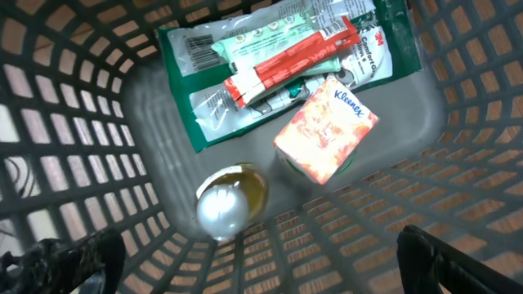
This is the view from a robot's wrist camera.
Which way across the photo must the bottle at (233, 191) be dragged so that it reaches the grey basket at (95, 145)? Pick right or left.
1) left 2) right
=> 1
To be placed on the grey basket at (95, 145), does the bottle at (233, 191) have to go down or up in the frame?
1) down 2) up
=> 2
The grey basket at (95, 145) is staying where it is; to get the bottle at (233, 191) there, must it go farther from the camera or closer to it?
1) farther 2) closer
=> 1
